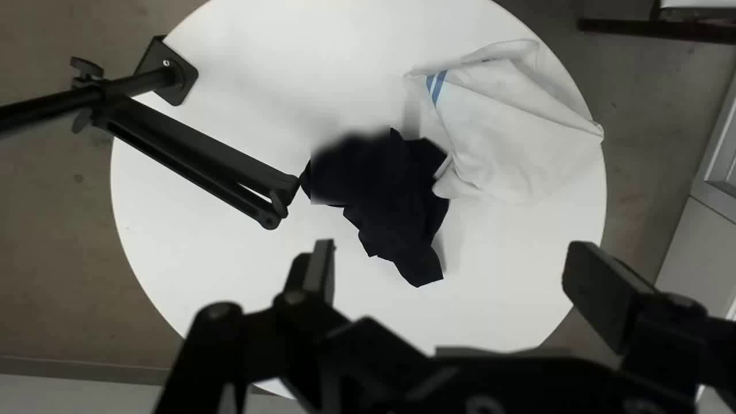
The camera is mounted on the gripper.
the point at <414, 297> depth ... 0.85 m
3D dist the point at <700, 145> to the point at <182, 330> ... 1.68 m
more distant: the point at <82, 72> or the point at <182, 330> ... the point at <182, 330>
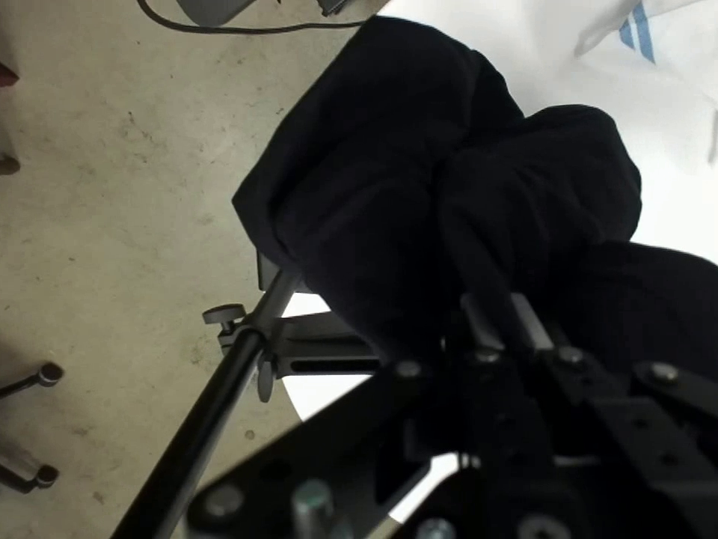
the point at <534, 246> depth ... 0.17 m
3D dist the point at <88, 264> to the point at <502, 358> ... 1.73 m
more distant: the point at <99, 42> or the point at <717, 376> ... the point at <99, 42>
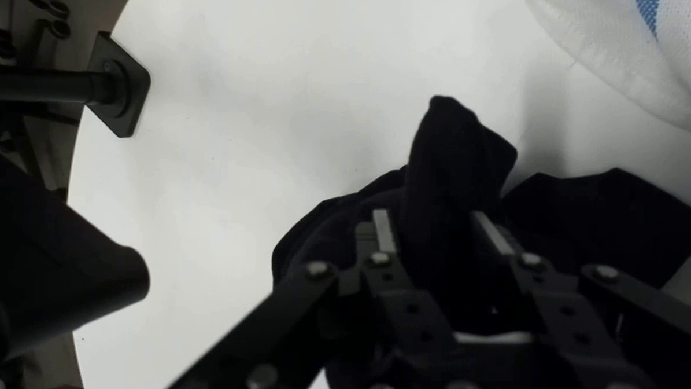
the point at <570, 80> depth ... 0.25 m
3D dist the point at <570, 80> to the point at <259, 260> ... 0.29 m
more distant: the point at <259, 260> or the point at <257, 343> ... the point at <259, 260>
